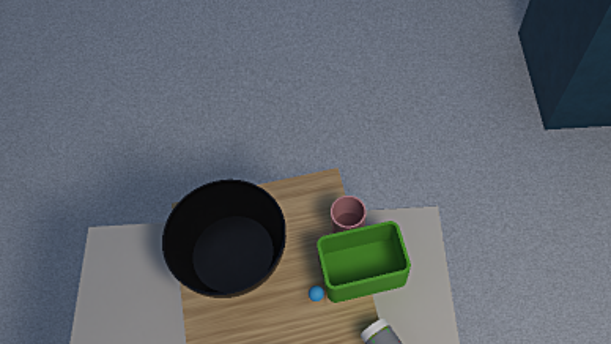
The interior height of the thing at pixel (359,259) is 0.076 m.
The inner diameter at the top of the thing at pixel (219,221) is 0.216 m.
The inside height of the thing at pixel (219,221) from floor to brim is 0.095 m.
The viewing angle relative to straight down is 29 degrees.
